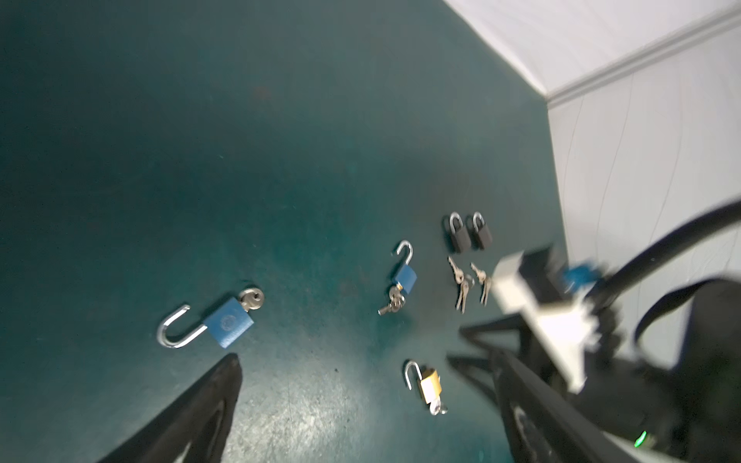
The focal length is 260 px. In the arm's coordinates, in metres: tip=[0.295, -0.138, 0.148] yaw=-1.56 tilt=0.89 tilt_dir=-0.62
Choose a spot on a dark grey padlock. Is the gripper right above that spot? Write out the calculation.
Dark grey padlock: at (459, 234)
Going straight down, the gripper lands at: (257, 323)
Error right in the image ≈ 0.259 m
Error up in the image ≈ 0.090 m
Image right, in the arm's axes = (cos(yaw), sin(yaw)) = (cos(-1.56), sin(-1.56)) = (0.011, -1.000)
Image up, in the arm's axes = (-sin(yaw), cos(yaw)) = (1.000, 0.011)
Move = error right × image right + error up × image up = 0.259 × (0.011, -1.000) + 0.090 × (1.000, 0.011) = (0.093, -0.258) m
Target = tip + move = (0.295, -0.138) + (0.093, -0.258) = (0.388, -0.396) m
Length of the move = √(0.093² + (-0.258)²) = 0.274 m
Lined up (within 0.02 m)? 0.274 ≥ 0.02, so no
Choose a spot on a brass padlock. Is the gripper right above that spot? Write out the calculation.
Brass padlock: at (428, 383)
Going straight down, the gripper lands at: (257, 323)
Error right in the image ≈ 0.187 m
Error up in the image ≈ -0.075 m
Image right, in the arm's axes = (cos(yaw), sin(yaw)) = (cos(-1.56), sin(-1.56)) = (0.011, -1.000)
Image up, in the arm's axes = (-sin(yaw), cos(yaw)) = (1.000, 0.011)
Move = error right × image right + error up × image up = 0.187 × (0.011, -1.000) + (-0.075) × (1.000, 0.011) = (-0.073, -0.188) m
Target = tip + move = (0.295, -0.138) + (-0.073, -0.188) = (0.222, -0.326) m
Length of the move = √((-0.073)² + (-0.188)²) = 0.202 m
Lined up (within 0.02 m)? 0.202 ≥ 0.02, so no
